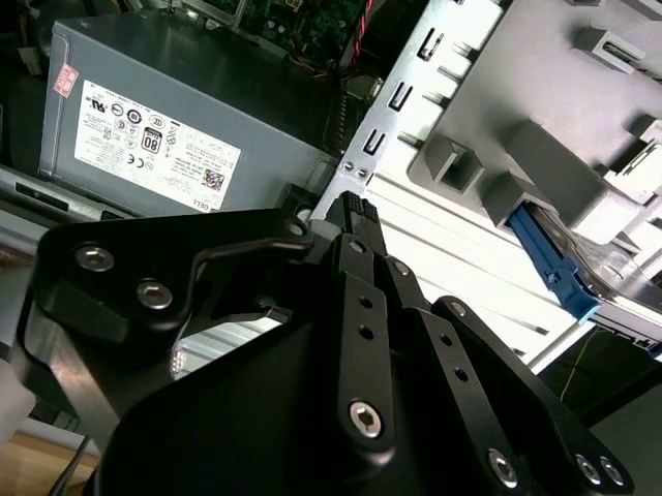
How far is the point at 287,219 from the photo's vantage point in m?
0.12

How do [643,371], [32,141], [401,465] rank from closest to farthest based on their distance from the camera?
[401,465]
[32,141]
[643,371]

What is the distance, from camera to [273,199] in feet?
0.70

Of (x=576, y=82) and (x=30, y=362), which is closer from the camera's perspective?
(x=30, y=362)

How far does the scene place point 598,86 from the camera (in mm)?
317

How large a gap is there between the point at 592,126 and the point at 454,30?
246 millimetres

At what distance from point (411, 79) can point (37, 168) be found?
20.5 cm

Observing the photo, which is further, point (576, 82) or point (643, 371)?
point (643, 371)

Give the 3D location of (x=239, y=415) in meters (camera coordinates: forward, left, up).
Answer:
(0.064, 0.014, -0.027)

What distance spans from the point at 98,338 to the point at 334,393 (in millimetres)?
40

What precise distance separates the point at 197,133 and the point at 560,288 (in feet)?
0.77

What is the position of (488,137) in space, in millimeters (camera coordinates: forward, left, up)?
(345, -134, 92)

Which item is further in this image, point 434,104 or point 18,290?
point 18,290

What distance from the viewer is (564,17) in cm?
29.4

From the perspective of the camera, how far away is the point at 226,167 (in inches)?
8.16

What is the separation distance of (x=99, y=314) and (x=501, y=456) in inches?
2.75

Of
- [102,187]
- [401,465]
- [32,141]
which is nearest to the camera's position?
[401,465]

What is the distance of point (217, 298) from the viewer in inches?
3.97

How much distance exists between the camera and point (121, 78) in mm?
186

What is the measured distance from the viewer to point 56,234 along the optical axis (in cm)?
7.3

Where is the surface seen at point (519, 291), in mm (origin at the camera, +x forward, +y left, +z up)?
(437, -204, -49)

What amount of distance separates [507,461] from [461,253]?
1.198ft

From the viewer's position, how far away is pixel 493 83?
1.054 ft
